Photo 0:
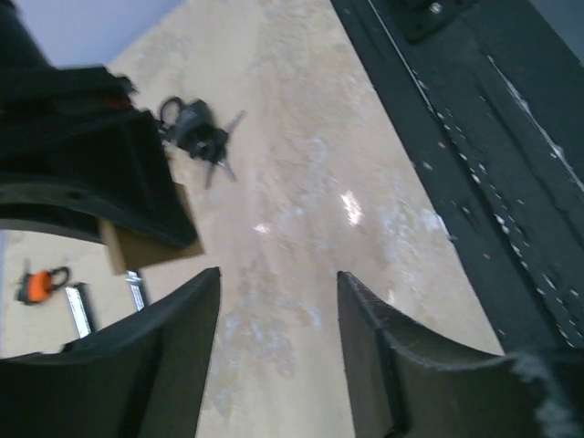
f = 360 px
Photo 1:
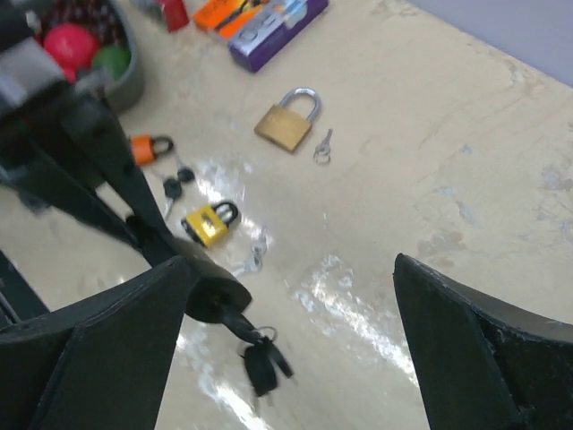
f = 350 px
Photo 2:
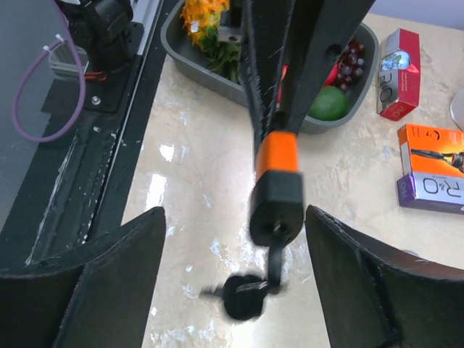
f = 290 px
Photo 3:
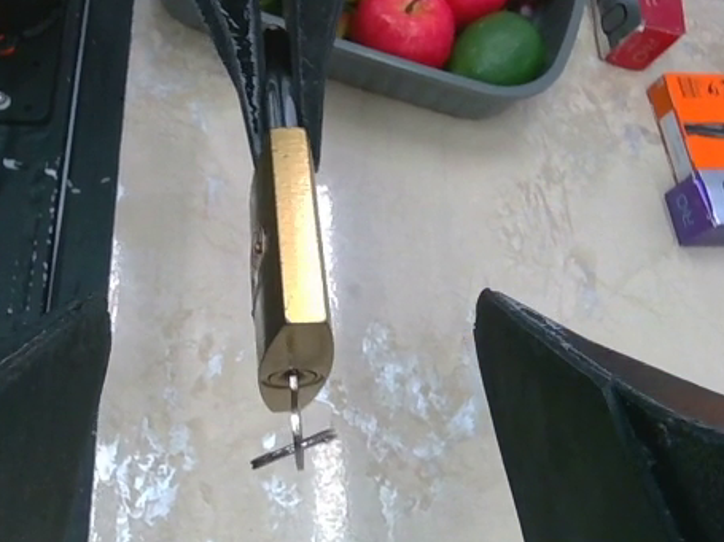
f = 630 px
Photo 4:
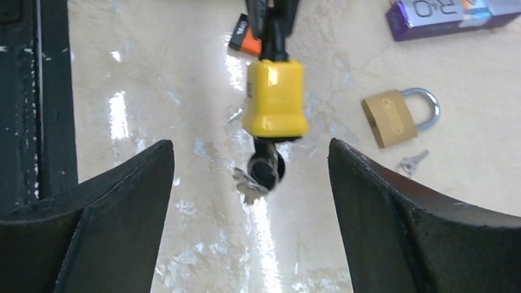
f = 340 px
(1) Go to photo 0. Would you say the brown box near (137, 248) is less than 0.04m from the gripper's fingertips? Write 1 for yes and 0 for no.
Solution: 0
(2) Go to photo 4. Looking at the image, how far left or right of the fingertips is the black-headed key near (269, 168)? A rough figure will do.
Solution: Right: 0.01m.
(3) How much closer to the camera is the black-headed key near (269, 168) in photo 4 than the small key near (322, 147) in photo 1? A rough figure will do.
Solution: 0.32m.
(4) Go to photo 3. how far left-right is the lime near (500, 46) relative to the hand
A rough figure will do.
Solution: Right: 0.15m.
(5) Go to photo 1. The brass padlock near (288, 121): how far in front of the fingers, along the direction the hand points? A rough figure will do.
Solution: 0.34m.
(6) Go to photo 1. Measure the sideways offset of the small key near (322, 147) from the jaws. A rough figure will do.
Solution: Right: 0.04m.
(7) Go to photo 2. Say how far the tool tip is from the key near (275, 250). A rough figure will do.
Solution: 0.04m.
